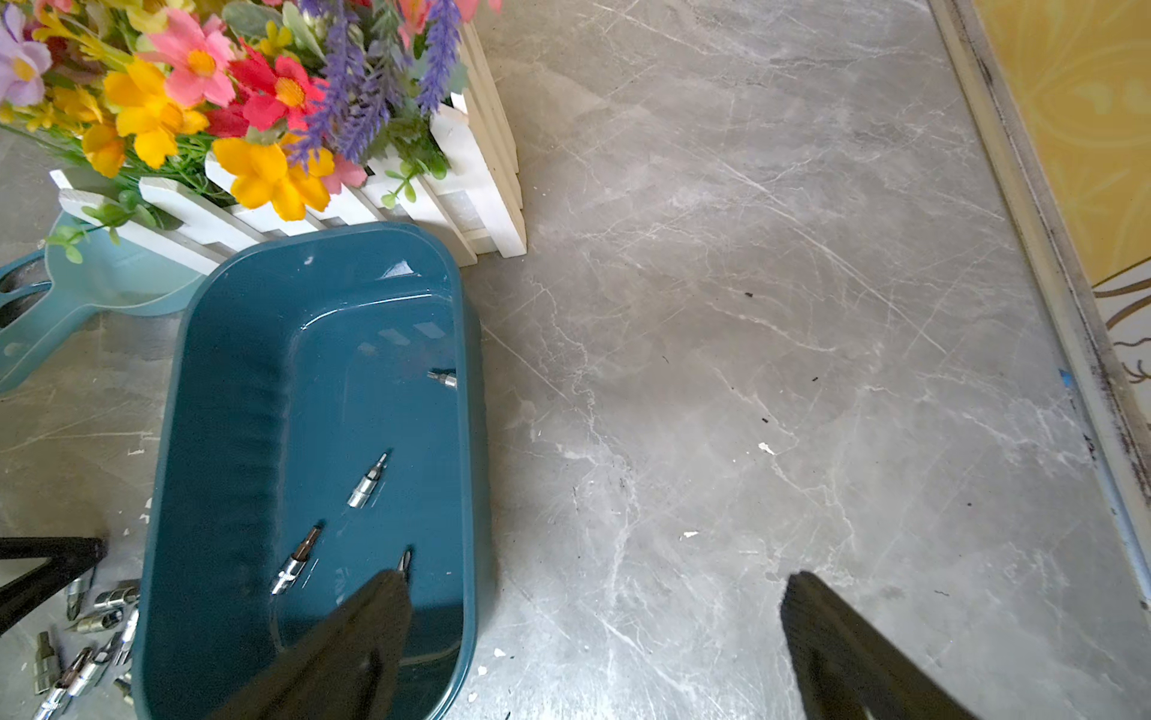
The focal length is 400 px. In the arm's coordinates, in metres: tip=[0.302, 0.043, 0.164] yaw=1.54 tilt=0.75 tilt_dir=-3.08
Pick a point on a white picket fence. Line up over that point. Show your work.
White picket fence: pixel (465, 208)
Spot straight below the gripper: (612, 527)
Error right in the image ≈ -0.086 m
Error up in the image ≈ 0.175 m
Image right, in the arm's axes = (cos(yaw), sin(yaw)) = (cos(1.54), sin(1.54)) = (0.031, 1.000)
Image up, in the arm's axes = (-sin(yaw), cos(yaw)) = (-1.000, 0.031)
Move = error right × image right + error up × image up = -0.086 × (0.031, 1.000) + 0.175 × (-1.000, 0.031) = (-0.178, -0.081) m
New position = tip + move = (0.302, 0.043) + (-0.178, -0.081) = (0.124, -0.038) m
Distance to move = √((-0.178)² + (-0.081)²) = 0.196 m
Lined up before moving (within 0.02 m)? 0.196 ≥ 0.02, so no
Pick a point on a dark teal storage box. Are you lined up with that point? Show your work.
Dark teal storage box: pixel (321, 323)
Spot straight below the gripper: (612, 527)
Error right in the image ≈ -0.208 m
Error up in the image ≈ 0.127 m
Image right, in the arm's axes = (cos(yaw), sin(yaw)) = (cos(1.54), sin(1.54)) = (0.031, 1.000)
Image up, in the arm's axes = (-sin(yaw), cos(yaw)) = (-1.000, 0.031)
Move = error right × image right + error up × image up = -0.208 × (0.031, 1.000) + 0.127 × (-1.000, 0.031) = (-0.133, -0.204) m
New position = tip + move = (0.302, 0.043) + (-0.133, -0.204) = (0.169, -0.161) m
Distance to move = √((-0.133)² + (-0.204)²) = 0.244 m
Lined up (within 0.02 m)? 0.244 ≥ 0.02, so no
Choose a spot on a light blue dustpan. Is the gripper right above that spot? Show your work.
Light blue dustpan: pixel (129, 281)
Spot straight below the gripper: (612, 527)
Error right in the image ≈ -0.374 m
Error up in the image ≈ 0.165 m
Image right, in the arm's axes = (cos(yaw), sin(yaw)) = (cos(1.54), sin(1.54)) = (0.031, 1.000)
Image up, in the arm's axes = (-sin(yaw), cos(yaw)) = (-1.000, 0.031)
Move = error right × image right + error up × image up = -0.374 × (0.031, 1.000) + 0.165 × (-1.000, 0.031) = (-0.177, -0.369) m
New position = tip + move = (0.302, 0.043) + (-0.177, -0.369) = (0.125, -0.326) m
Distance to move = √((-0.177)² + (-0.369)²) = 0.409 m
Lined up (within 0.02 m)? 0.409 ≥ 0.02, so no
